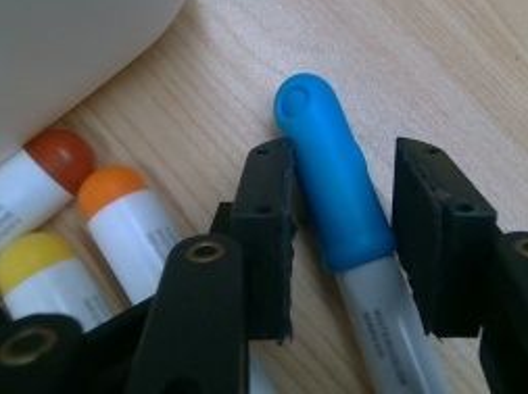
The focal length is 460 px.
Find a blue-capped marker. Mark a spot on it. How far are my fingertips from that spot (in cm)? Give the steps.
Where the fingertips would meet: pixel (341, 170), depth ~ 11.2 cm
Blue-capped marker: pixel (357, 240), depth ~ 8.3 cm
Ahead = object depth - fingertip depth = 8.3 - 11.2 = -2.9 cm
Right of the fingertips ~ 0.1 cm
Down from the fingertips ~ 1.1 cm
Total distance = sqrt(ahead**2 + right**2 + down**2) = sqrt((-2.9)**2 + 0.1**2 + 1.1**2) = 3.1 cm
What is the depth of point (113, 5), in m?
0.089
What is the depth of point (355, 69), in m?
0.126
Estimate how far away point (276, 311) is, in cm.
7.0
